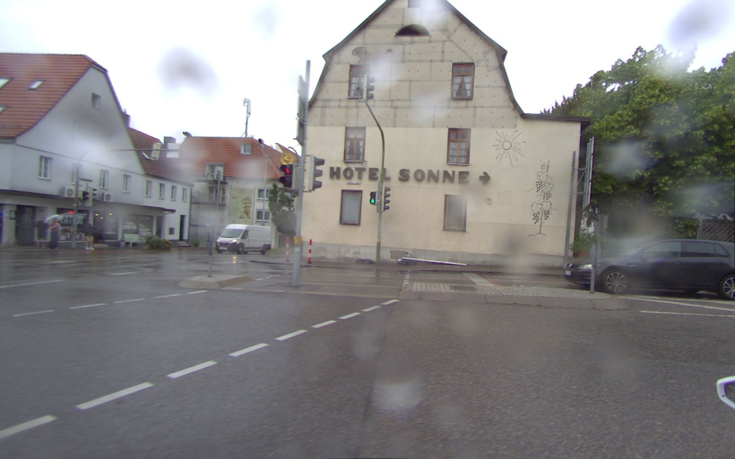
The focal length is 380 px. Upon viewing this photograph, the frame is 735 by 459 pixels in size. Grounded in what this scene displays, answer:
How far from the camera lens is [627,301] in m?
7.56

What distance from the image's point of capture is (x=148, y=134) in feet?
121

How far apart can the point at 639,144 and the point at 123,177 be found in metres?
33.5

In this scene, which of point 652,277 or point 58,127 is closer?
point 652,277

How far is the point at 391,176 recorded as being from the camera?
18.3 m

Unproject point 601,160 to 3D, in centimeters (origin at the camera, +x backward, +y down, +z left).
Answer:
(-1799, -330, -1106)

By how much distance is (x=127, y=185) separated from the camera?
29375mm

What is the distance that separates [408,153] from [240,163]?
37.1 metres

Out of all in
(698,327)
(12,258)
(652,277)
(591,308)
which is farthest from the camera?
(12,258)

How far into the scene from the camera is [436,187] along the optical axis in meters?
17.9

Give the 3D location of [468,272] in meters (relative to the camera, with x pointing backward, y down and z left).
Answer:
(-17.55, 1.81, -4.59)

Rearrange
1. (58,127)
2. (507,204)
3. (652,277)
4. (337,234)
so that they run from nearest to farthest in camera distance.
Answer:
(652,277)
(507,204)
(337,234)
(58,127)

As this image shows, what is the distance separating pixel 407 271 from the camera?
17981 mm

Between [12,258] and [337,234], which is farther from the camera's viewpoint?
[12,258]

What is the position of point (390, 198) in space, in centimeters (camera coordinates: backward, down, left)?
(-1828, -158, -97)

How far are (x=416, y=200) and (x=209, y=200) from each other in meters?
37.6

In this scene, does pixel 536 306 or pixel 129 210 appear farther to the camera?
pixel 129 210

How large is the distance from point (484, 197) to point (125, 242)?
26919mm

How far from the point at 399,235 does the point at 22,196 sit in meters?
21.1

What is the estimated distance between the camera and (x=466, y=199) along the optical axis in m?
17.7

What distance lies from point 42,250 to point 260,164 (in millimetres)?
29145

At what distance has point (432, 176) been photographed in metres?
17.9

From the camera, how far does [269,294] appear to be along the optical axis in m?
7.57
